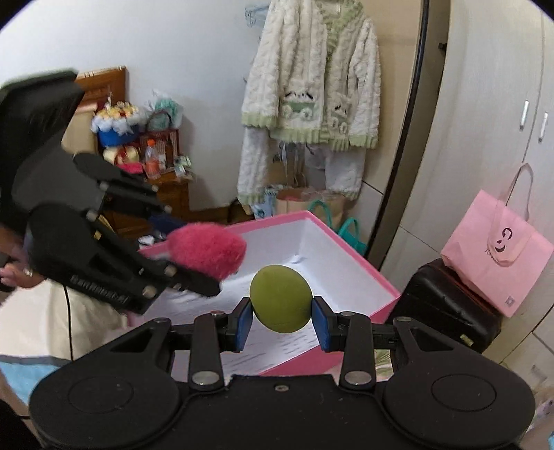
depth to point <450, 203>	29.3 inches
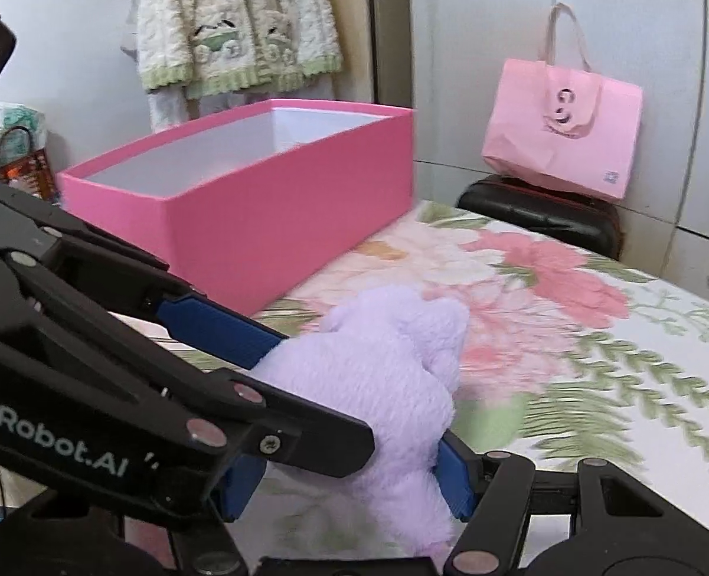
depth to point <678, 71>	26.1 inches
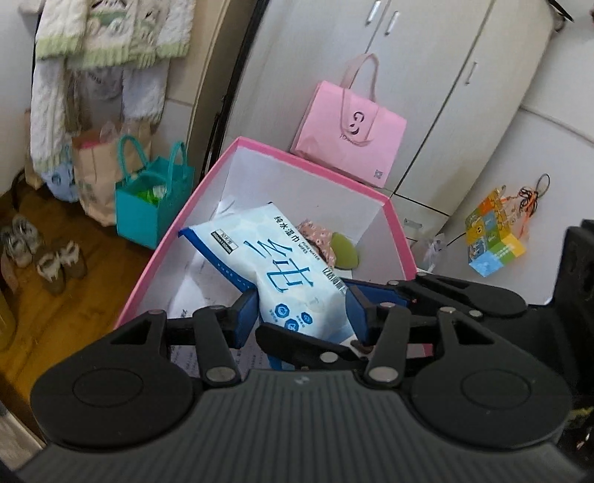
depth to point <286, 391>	2.1 inches
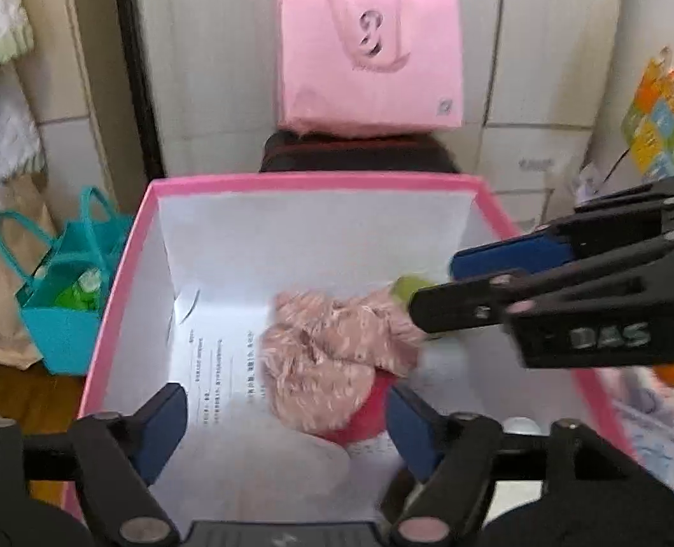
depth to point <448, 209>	11.6 inches
